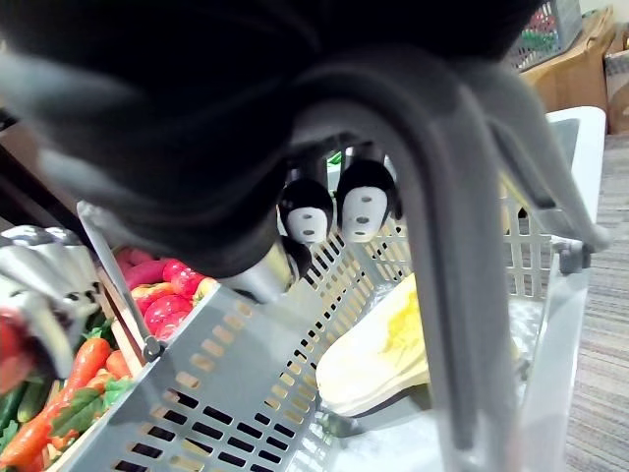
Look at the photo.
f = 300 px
[request] Which sits further from the lens, point (530, 134) or point (148, 455)?
A: point (148, 455) B: point (530, 134)
[reply] A
[request] Which sits further from the lens, point (428, 432) or point (565, 167)?
A: point (428, 432) B: point (565, 167)
[reply] A
[request] Which sits further from the lens, point (433, 368) or point (203, 311)?
A: point (433, 368) B: point (203, 311)
[reply] B
